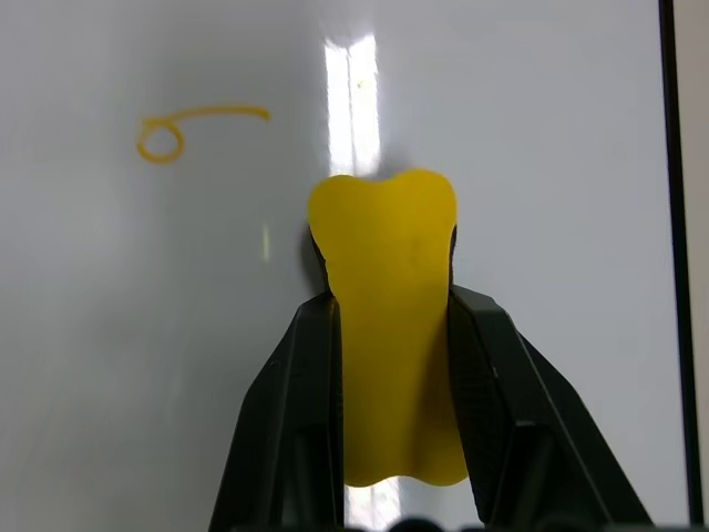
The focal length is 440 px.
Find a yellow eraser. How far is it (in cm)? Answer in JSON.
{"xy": [388, 321], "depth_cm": 9.0}
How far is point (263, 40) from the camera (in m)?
0.117
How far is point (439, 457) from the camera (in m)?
0.090
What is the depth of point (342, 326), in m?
0.090
